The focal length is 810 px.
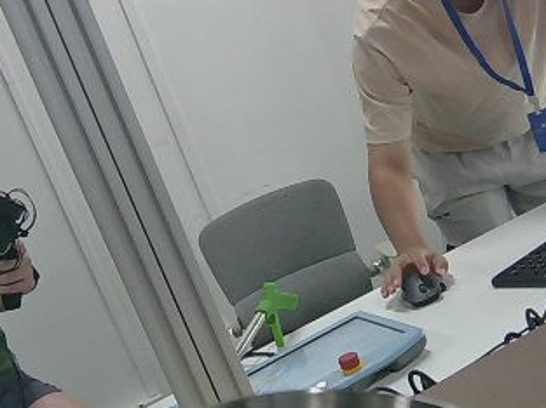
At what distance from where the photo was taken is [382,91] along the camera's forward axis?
155.4 centimetres

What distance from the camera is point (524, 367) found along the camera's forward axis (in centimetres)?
73.8

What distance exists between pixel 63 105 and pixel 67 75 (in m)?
0.022

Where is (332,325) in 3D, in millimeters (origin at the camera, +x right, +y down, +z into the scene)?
(95, 194, 1287)

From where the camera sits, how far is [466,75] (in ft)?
5.159

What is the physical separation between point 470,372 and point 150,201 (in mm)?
351

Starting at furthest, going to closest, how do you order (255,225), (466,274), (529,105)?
(255,225)
(529,105)
(466,274)

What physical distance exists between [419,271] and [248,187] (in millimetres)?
1413

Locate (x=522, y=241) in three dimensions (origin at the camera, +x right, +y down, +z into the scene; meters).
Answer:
(0.441, 0.067, 1.440)

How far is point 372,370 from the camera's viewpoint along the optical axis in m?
1.058

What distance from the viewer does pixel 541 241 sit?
4.584 ft

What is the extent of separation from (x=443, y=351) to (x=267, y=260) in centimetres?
129.1

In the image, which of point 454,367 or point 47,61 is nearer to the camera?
point 47,61

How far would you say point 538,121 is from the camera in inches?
65.15

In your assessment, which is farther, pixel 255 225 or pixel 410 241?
pixel 255 225

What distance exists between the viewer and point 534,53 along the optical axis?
1602mm

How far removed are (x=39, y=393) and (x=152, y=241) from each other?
3.108 feet

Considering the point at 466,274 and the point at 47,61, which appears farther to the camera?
the point at 466,274

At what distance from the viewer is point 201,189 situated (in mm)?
2671

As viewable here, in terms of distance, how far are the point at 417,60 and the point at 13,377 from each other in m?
0.973

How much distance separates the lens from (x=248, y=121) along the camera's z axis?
2732 millimetres

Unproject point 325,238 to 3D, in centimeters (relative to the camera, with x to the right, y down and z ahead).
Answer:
(15.4, 10.1, 238.9)

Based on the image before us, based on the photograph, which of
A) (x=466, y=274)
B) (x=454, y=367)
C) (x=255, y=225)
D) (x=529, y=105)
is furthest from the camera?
(x=255, y=225)
